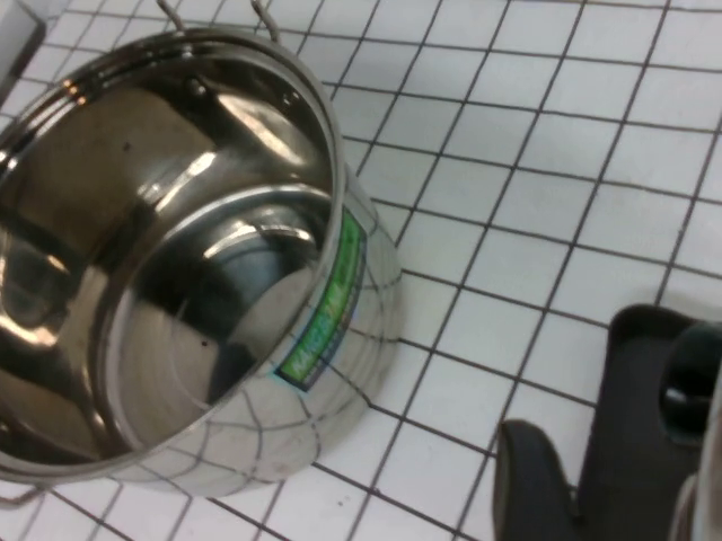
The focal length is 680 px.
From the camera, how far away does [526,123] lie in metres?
0.41

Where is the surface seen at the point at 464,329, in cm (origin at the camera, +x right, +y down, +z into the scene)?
(5.7, 2.4, 37.0)

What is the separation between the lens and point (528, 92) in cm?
42.0

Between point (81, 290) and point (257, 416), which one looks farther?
point (81, 290)

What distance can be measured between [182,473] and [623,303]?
8.89 inches

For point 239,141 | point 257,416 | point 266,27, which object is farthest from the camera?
point 266,27

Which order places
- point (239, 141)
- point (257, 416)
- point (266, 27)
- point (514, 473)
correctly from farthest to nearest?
1. point (266, 27)
2. point (239, 141)
3. point (257, 416)
4. point (514, 473)

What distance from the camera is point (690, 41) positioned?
394 millimetres

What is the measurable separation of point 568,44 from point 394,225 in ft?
0.51

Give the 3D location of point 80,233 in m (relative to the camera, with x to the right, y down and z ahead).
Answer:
(-0.161, -0.030, 0.399)

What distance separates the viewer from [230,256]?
1.429 ft

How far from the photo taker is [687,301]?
337mm

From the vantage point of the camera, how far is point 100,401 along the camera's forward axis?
1.301ft

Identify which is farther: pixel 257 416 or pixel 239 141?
pixel 239 141

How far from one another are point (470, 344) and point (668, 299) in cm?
9.9

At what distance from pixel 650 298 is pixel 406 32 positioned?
0.815ft

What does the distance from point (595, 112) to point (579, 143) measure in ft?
0.07

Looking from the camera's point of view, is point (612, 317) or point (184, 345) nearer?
point (612, 317)

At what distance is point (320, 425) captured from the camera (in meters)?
0.33

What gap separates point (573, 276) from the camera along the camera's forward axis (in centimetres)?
36.1

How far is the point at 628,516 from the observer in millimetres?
307

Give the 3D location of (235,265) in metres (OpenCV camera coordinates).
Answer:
(-0.078, -0.013, 0.434)
